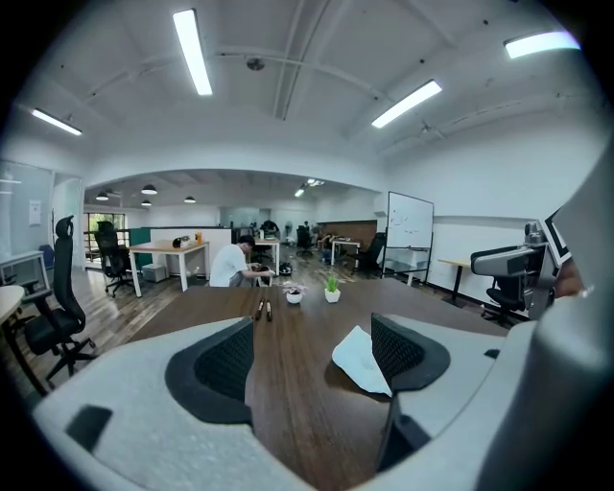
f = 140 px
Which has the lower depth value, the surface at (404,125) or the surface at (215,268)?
surface at (215,268)
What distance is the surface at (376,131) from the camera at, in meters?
2.5
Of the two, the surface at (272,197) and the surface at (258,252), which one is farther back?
surface at (272,197)
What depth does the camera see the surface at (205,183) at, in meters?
4.1
